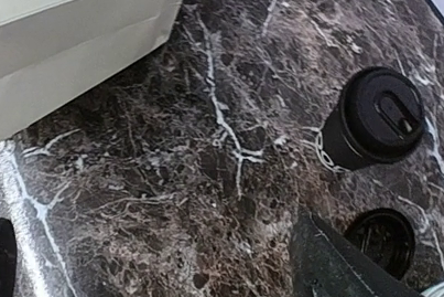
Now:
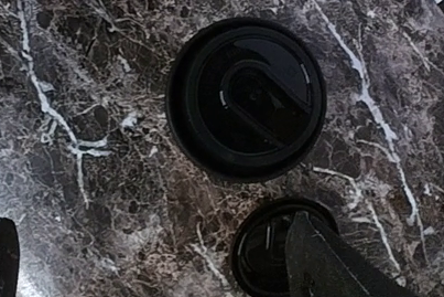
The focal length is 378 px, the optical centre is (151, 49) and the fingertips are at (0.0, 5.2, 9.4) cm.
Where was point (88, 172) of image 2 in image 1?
[245, 173]
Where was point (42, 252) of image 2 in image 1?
[193, 231]
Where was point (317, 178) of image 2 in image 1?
[400, 204]
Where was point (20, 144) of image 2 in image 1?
[195, 143]
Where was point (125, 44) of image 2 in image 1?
[282, 88]
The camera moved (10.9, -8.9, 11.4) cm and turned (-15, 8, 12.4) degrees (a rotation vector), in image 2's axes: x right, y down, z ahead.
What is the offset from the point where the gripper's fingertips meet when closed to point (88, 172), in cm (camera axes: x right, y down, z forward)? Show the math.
Same point in image 1: (245, 173)
Lens distortion: noticeable, but triangulation still works here
Corrected for the turn = (245, 173) rotated by (15, -8, -12.4) degrees = (200, 53)
Disparity in y = 53 - 172 = -119 px
Pixels from centre = 53 - 49 = 4 px
Depth = (focal length × move down - pixels from centre × move ahead) / disparity = (378 × (-8.9) - 4 × 11.4) / (-119) = (-3364.2 - 45.6) / (-119) = -3409.8 / (-119) = 28.7 cm
Right of the camera ≈ -5.0 cm
Down from the camera ≈ 9.8 cm
From the fingertips = (right, down, depth) - fingertips = (-5.0, 9.8, 28.7) - (0.0, 5.2, 9.4) = (-5.0, 4.6, 19.3) cm
Between the fingers? no
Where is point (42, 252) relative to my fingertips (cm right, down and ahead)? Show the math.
Same point in image 1: (193, 231)
Lens distortion: too large to triangulate
Depth ≈ 27.2 cm
Right of the camera ≈ -9.0 cm
Down from the camera ≈ 16.7 cm
From the fingertips = (right, down, depth) - fingertips = (-9.0, 16.7, 27.2) - (0.0, 5.2, 9.4) = (-9.0, 11.5, 17.8) cm
Between the fingers? no
